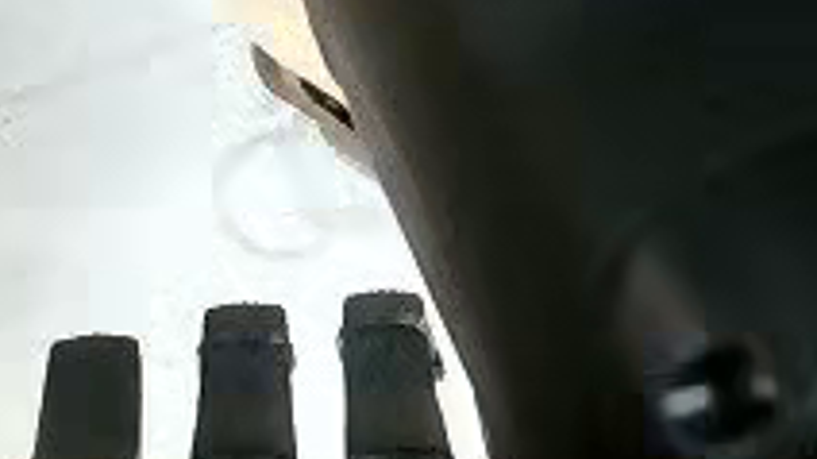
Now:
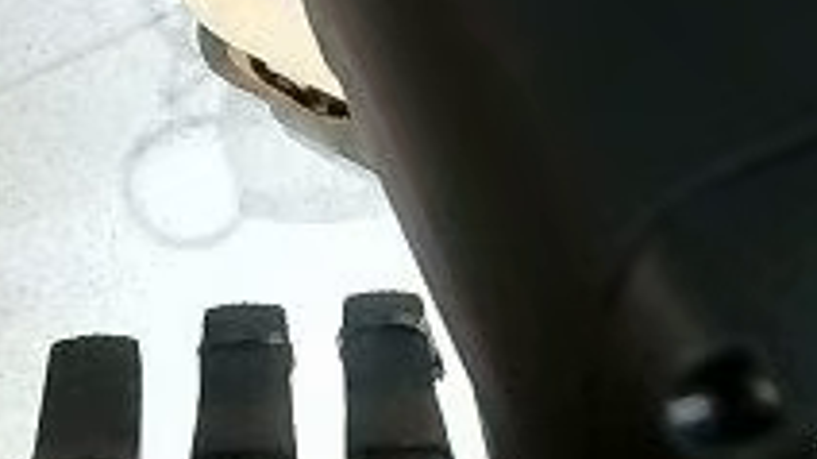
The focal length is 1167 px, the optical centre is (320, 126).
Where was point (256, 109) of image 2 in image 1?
[310, 129]
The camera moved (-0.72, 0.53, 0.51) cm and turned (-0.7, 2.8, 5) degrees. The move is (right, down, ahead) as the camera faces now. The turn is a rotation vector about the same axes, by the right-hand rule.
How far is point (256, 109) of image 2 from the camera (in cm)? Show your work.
Match in image 1: (310, 129)
Lens distortion: small
With the camera's turn undone = (310, 129) rotated by (0.7, -2.8, -5) degrees = (253, 118)
Parallax in y = 118 - 109 = 9 px, too small to triangulate
Depth by eye: about 78.2 cm
